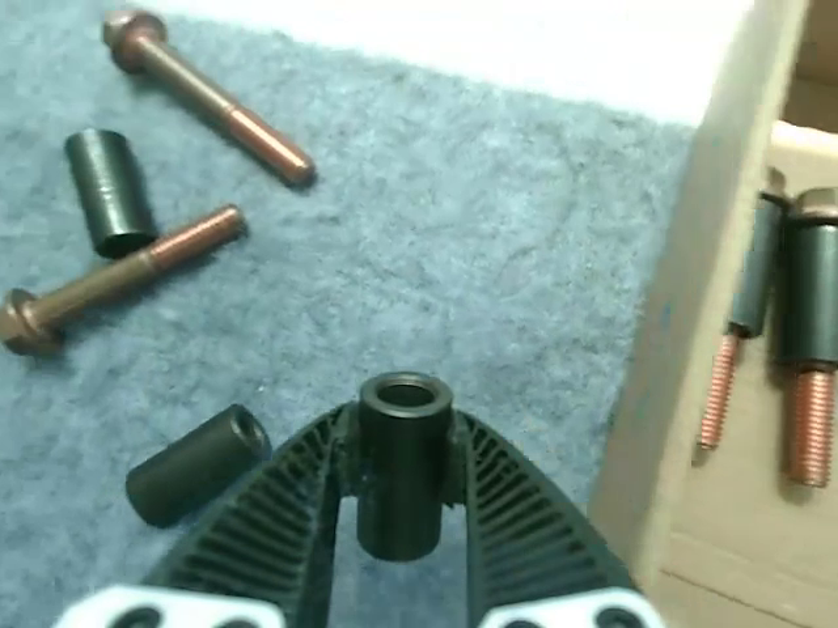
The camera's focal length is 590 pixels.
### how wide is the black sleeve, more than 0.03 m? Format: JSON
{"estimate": false}

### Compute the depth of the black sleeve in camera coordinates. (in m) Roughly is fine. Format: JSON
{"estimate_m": 0.12}

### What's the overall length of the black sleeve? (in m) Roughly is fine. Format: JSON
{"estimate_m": 0.04}

